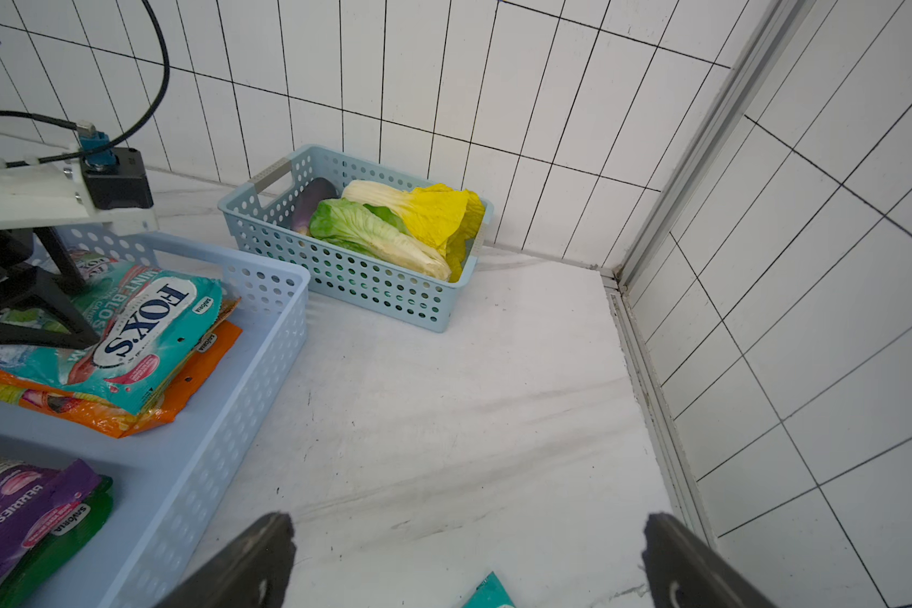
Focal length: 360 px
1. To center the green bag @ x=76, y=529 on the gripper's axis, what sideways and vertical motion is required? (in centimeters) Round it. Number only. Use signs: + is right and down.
-27, 14
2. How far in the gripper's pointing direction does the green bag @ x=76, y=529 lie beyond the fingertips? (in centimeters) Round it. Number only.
10
